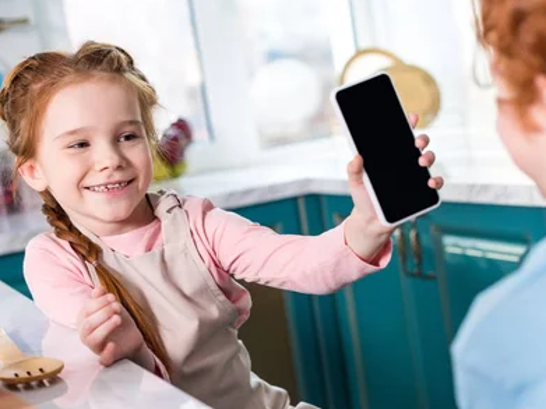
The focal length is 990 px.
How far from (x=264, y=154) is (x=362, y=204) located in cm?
208

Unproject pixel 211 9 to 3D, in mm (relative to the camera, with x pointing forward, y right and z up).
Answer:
(3279, -204, 649)

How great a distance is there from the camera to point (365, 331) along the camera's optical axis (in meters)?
2.59

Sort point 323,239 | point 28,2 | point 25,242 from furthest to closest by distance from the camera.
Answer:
point 28,2
point 25,242
point 323,239

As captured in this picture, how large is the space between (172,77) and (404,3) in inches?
31.5

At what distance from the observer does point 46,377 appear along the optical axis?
110 cm

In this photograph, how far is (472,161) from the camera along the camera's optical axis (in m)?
2.49

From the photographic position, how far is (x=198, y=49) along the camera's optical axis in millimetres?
3293

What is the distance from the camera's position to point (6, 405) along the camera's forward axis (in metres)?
0.99

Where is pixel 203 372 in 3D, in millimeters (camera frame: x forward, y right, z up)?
(1434, -101, -243)

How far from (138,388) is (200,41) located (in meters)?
2.36

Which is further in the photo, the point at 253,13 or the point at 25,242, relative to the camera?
the point at 253,13

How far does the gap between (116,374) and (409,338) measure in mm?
1417

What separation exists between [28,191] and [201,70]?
74 cm

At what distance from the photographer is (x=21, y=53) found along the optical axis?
9.97ft

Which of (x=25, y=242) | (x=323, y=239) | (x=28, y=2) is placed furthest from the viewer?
(x=28, y=2)

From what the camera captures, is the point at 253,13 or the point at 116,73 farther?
the point at 253,13

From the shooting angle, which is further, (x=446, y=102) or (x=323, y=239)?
(x=446, y=102)

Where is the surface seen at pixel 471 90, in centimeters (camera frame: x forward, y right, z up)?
(291, 58, 33)

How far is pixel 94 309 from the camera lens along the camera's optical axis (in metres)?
1.18

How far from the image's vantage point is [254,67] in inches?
133

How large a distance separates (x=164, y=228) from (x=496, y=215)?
0.81 m

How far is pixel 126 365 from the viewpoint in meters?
1.15
